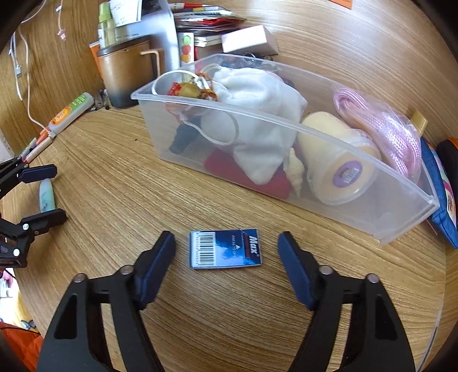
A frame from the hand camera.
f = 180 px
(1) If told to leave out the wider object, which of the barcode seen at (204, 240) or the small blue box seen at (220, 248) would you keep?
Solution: the barcode
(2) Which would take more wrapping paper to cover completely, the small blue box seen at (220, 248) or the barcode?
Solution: the small blue box
